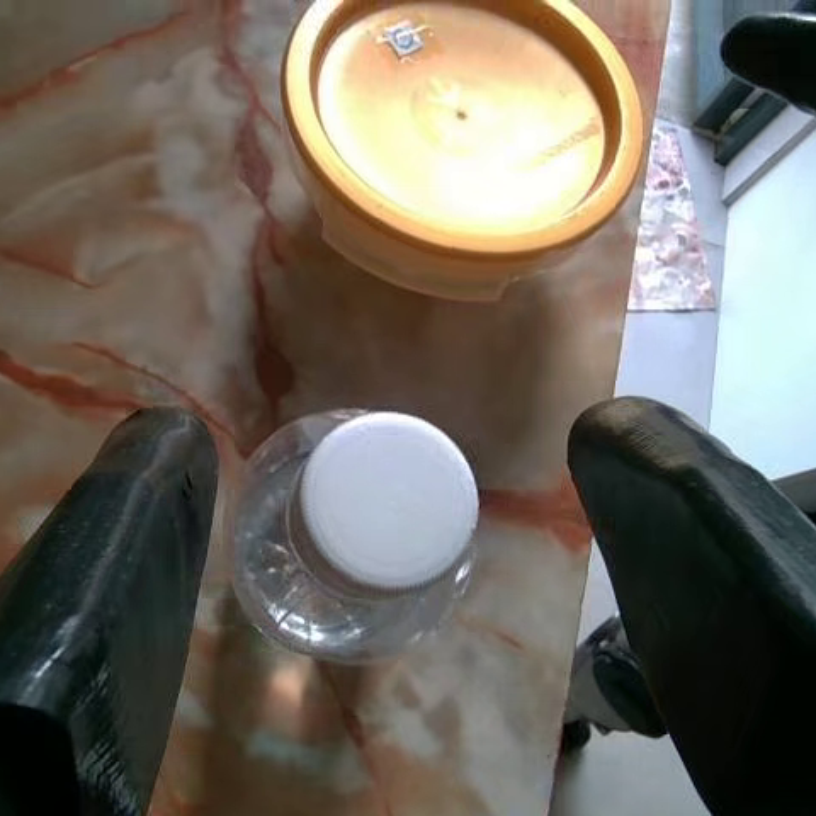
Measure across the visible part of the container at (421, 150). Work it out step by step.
True size ≈ 12.2 cm
Edges: (293, 150), (641, 150)
Apparent size = 641 − 293 = 348 px
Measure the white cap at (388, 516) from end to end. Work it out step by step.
True size ≈ 2.7 cm
Edges: (388, 413), (388, 589)
Apparent size = 589 − 413 = 176 px
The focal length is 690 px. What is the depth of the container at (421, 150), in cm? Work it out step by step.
Distance from the camera = focal length × true size ÷ apparent size = 690 × 12.2 ÷ 348 = 24.2 cm
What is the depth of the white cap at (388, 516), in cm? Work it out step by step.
Distance from the camera = focal length × true size ÷ apparent size = 690 × 2.7 ÷ 176 = 10.6 cm
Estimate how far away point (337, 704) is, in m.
0.224
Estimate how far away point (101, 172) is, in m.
0.276
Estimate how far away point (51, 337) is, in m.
0.251
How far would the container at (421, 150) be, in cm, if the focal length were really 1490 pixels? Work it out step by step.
Distance from the camera = focal length × true size ÷ apparent size = 1490 × 12.2 ÷ 348 = 52.2 cm
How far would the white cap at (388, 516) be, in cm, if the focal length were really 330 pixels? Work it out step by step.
Distance from the camera = focal length × true size ÷ apparent size = 330 × 2.7 ÷ 176 = 5.1 cm
